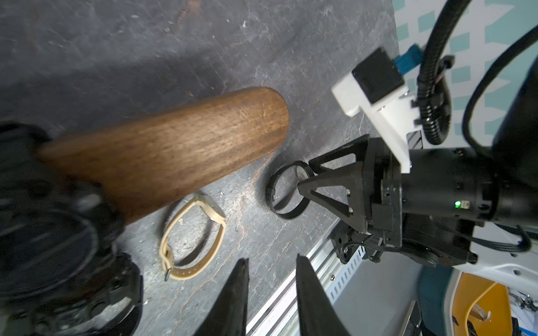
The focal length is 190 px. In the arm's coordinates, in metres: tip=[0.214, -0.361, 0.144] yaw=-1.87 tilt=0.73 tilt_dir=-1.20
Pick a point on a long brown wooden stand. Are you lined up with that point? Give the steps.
Long brown wooden stand: pixel (174, 151)
Where the gripper would land if lowered vertically: (212, 218)
Gap right in the image ~ -0.037 m
Gap up in the image ~ 0.057 m
Image right, in the arm's axes = (cos(yaw), sin(yaw)) = (cos(-1.87), sin(-1.87)) = (-0.295, -0.956)
Image up, in the arm's axes = (-sin(yaw), cos(yaw)) = (0.956, -0.295)
Move = gap right * image right + gap up * image up = -0.037 * (-0.295, -0.956) + 0.057 * (0.956, -0.295) = (0.065, 0.019) m
Target = tip + move = (0.214, -0.361) + (0.065, 0.019) = (0.279, -0.342) m
Length of the move = sqrt(0.065**2 + 0.019**2) = 0.068 m
Lined up (within 0.02 m)? 0.068 >= 0.02, so no
